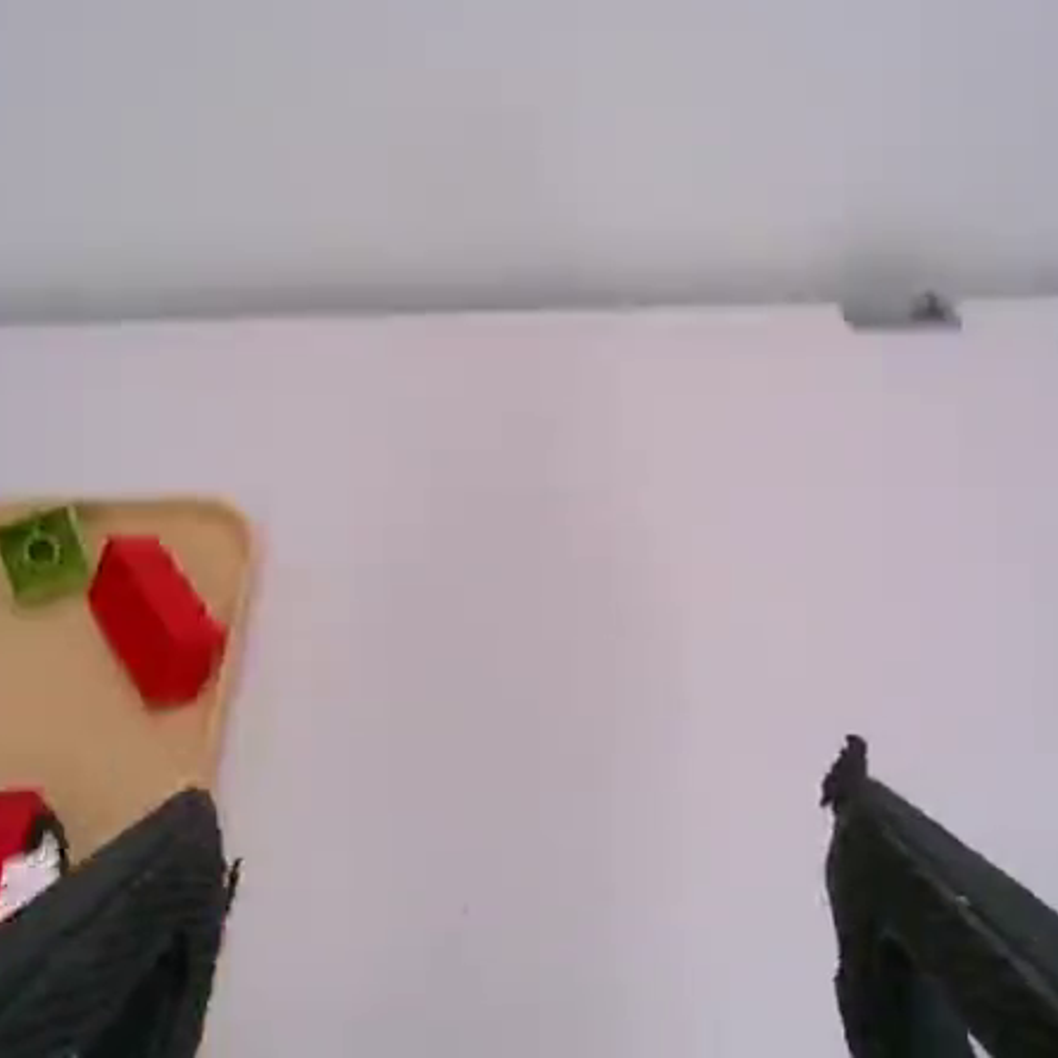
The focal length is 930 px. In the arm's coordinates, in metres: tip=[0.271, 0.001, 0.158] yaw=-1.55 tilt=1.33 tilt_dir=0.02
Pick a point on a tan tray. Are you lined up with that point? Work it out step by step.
Tan tray: at (53, 704)
Where the gripper would land, going straight down: below the image
Offset right in the image ~ -0.177 m
Offset up in the image ~ 0.163 m
Image right, in the arm's axes = (cos(yaw), sin(yaw)) = (cos(-1.55), sin(-1.55)) = (0.021, -1.000)
Image up, in the arm's axes = (-sin(yaw), cos(yaw)) = (1.000, 0.021)
Move = offset right * image right + offset up * image up = -0.177 * (0.021, -1.000) + 0.163 * (1.000, 0.021) = (0.159, 0.180) m
Goal = tip + move = (0.271, 0.001) + (0.159, 0.180) = (0.430, 0.181) m
Length of the move = sqrt(0.159**2 + 0.180**2) = 0.240 m
Lined up (within 0.02 m)? 0.240 >= 0.02, so no
